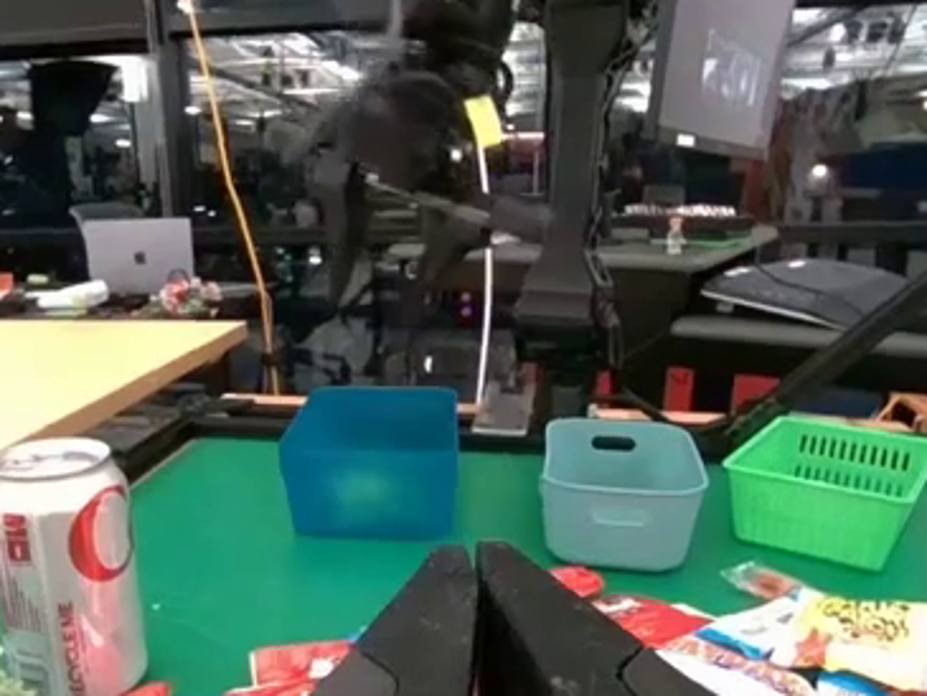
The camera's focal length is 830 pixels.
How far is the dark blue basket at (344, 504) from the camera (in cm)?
56.9
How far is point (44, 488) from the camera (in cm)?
35.8
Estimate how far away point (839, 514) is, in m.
0.515
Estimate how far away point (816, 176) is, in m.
3.161
